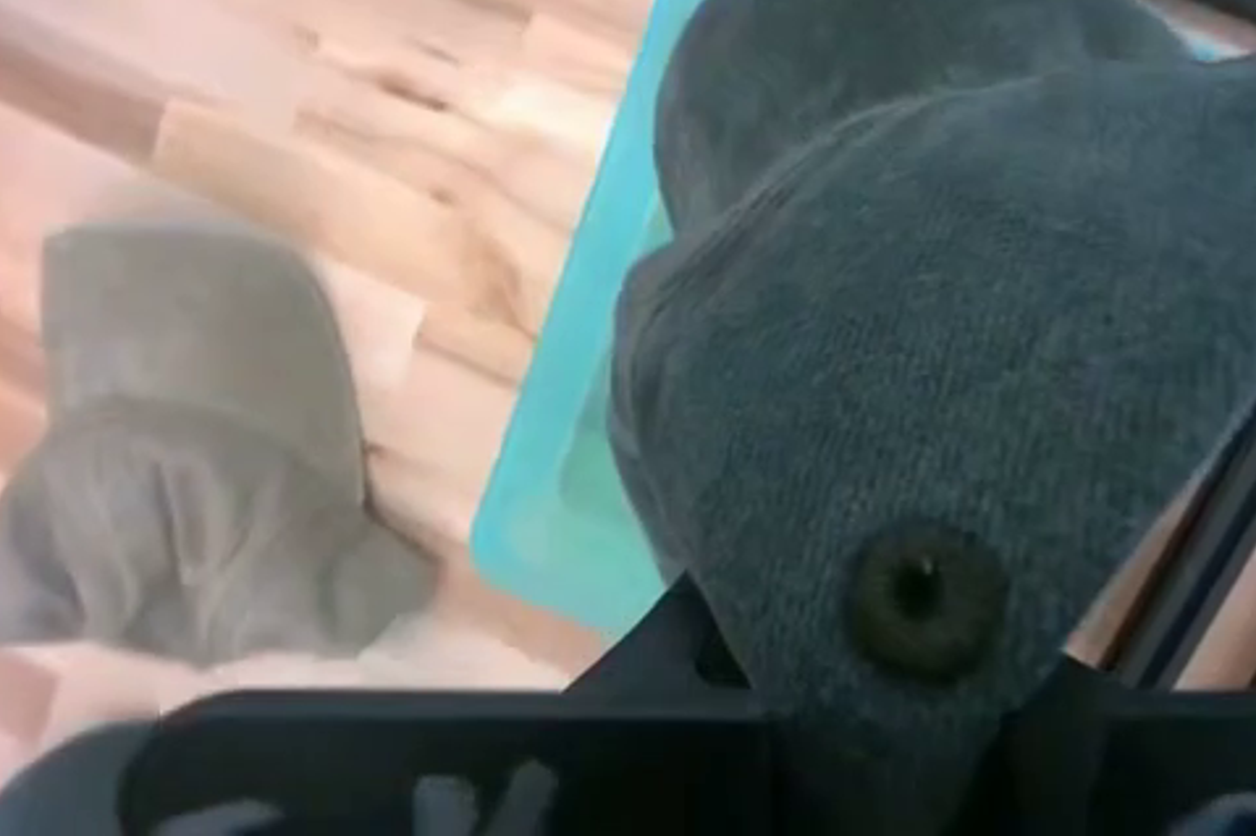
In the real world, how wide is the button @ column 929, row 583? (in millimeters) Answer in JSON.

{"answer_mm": 11}

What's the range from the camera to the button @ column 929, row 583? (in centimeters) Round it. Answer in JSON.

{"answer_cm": 6}

